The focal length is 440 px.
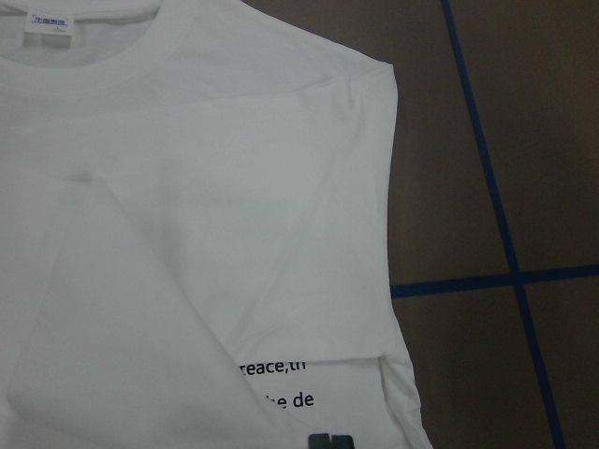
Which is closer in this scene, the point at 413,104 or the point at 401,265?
the point at 401,265

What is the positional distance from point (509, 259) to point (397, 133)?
0.142m

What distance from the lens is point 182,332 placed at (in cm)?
26.2

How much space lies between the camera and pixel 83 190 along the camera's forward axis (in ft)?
0.912

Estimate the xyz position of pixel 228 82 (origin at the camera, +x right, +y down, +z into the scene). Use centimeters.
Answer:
(-5.5, -11.2, 33.8)

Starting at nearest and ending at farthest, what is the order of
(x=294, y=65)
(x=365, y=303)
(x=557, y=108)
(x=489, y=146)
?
(x=365, y=303) → (x=294, y=65) → (x=489, y=146) → (x=557, y=108)

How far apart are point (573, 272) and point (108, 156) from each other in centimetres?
38.9

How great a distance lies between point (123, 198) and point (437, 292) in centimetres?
23.6

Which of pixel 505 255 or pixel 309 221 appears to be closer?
pixel 309 221

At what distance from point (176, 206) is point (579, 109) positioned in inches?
16.78

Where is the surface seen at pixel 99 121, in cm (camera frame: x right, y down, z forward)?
(-13.7, -7.2, 29.7)

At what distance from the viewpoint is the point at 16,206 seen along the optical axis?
26.4cm

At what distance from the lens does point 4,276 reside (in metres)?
0.249

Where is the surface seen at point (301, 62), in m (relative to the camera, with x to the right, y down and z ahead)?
(0.002, -0.139, 0.366)

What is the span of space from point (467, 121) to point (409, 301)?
0.613 feet

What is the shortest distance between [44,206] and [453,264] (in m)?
0.294

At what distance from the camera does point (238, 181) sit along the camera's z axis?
313 mm

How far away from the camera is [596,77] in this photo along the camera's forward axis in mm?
485

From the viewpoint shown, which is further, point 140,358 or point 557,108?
point 557,108

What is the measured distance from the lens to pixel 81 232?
0.268m

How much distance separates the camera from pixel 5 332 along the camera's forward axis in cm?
24.0

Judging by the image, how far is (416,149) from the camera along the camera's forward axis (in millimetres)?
373

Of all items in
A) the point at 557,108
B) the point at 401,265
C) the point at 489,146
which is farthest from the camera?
the point at 557,108
